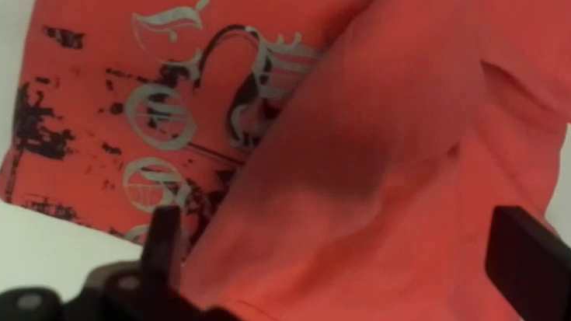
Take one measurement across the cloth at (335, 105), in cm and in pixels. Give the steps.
True size ≈ 22.7 cm
Opposite edges: (36, 0), (555, 183)
Size in the image = √((555 - 36)² + (183 - 0)²) = 550 px
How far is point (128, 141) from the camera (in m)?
0.211
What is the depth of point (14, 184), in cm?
22.0
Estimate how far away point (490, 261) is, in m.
0.158
